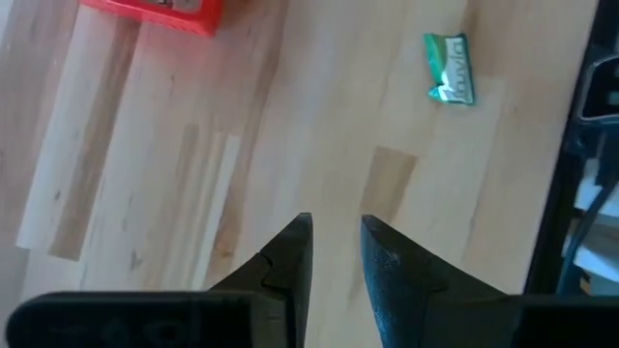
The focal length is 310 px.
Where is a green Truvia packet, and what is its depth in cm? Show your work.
Position in the image: (446, 47)
Edges: (446, 36), (452, 102)
Span in pixels = √((452 − 446)² + (102 − 36)²) = 66 px
Actual span ≈ 4.7 cm
Distance = focal length × actual span / span in pixels = 310 × 4.7 / 66 = 22.1 cm
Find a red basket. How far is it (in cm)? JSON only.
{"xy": [198, 22], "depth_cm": 17.1}
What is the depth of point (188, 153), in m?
0.22
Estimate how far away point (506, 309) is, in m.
0.04
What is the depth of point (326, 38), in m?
0.22
